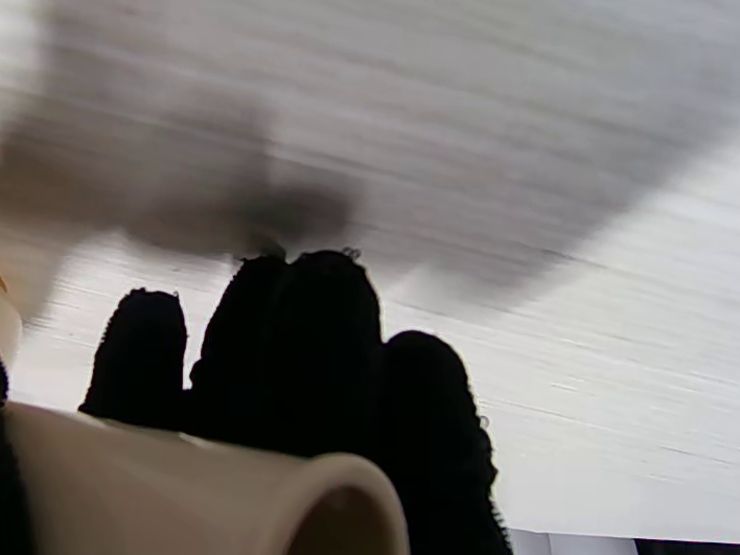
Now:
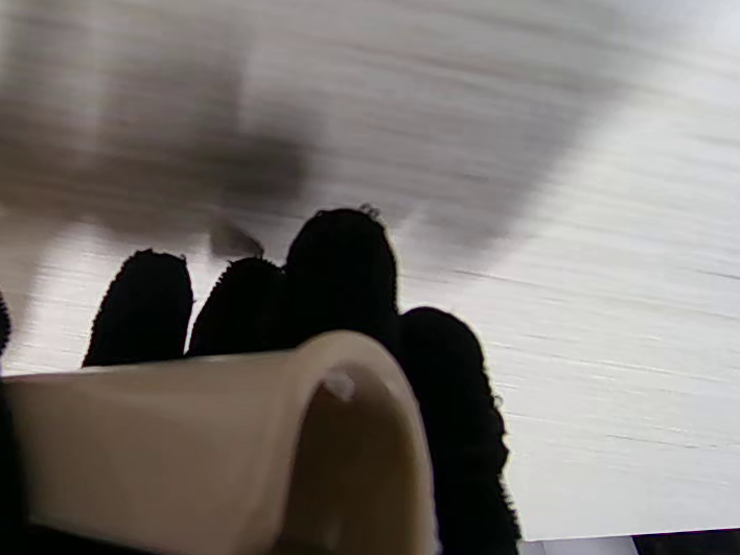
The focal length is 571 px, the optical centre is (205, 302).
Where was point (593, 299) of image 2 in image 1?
[693, 303]
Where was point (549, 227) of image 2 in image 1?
[666, 209]
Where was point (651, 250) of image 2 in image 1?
out of view
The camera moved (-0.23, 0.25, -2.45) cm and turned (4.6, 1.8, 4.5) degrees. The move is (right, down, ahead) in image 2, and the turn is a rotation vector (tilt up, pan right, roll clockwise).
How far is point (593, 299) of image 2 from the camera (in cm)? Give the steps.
Same point in image 1: (693, 303)
Lens distortion: small
Corrected for the turn = (693, 303) rotated by (-4.6, -1.8, -4.5) degrees = (663, 312)
Disparity in x = 663 − 593 = 70 px
Pixels from centre = 663 − 205 = 458 px
Depth = (focal length × move right − pixels from centre × move ahead) ÷ disparity = (571 × (-0.23) − 458 × (-2.45)) ÷ 70 = (-131.33 − (-1122.1)) ÷ 70 = 990.77 ÷ 70 = 14.2 cm
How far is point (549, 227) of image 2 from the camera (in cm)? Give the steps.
Same point in image 1: (666, 209)
Lens distortion: small
Corrected for the turn = (666, 209) rotated by (-4.6, -1.8, -4.5) degrees = (625, 223)
Disparity in x = 625 − 549 = 76 px
Pixels from centre = 625 − 205 = 420 px
Depth = (focal length × move right − pixels from centre × move ahead) ÷ disparity = (571 × (-0.23) − 420 × (-2.45)) ÷ 76 = (-131.33 − (-1029)) ÷ 76 = 897.67 ÷ 76 = 11.8 cm
